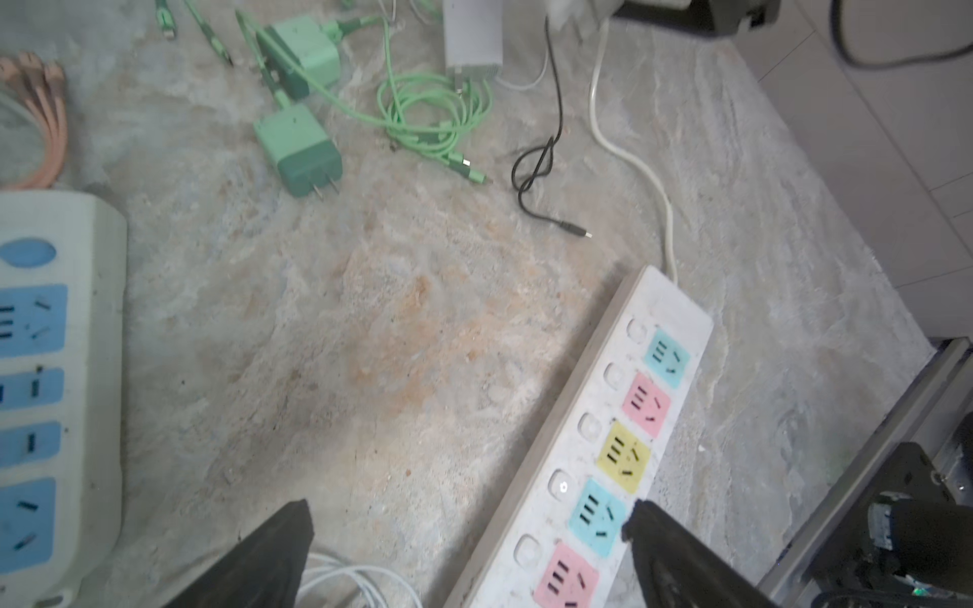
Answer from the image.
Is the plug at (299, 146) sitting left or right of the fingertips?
Left.
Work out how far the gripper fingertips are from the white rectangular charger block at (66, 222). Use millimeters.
259mm.
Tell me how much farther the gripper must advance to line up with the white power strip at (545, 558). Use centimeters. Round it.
6cm.
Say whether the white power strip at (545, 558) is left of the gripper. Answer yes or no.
No.
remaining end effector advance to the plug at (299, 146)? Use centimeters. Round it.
20cm.
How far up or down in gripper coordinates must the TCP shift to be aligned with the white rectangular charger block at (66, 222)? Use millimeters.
51mm up.
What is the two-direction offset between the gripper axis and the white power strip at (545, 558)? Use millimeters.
48mm right, 126mm down.
